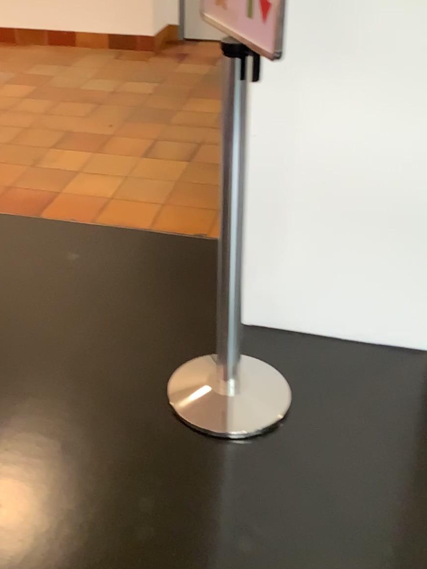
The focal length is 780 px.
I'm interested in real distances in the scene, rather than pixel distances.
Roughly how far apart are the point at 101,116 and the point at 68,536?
9.53ft

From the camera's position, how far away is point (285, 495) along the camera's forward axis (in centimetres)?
199

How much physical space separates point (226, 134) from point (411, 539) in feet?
3.39

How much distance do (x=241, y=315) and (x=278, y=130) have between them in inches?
22.9

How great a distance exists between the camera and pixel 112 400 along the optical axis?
228cm

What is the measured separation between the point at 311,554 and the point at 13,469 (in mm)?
766

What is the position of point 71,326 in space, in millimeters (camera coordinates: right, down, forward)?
(-469, 138, 2583)

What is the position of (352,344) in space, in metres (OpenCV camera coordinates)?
(0.44, 0.19, 2.54)

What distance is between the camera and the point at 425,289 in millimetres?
2413

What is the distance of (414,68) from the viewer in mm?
2077

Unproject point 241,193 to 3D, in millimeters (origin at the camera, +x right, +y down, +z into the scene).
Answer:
(71, -229, 1966)

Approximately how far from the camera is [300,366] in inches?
95.4

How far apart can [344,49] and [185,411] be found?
1.08 meters

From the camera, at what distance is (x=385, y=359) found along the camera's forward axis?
248 centimetres

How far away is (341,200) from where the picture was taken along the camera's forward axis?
2.32 metres

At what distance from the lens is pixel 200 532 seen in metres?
1.88

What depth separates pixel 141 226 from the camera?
3.19 metres
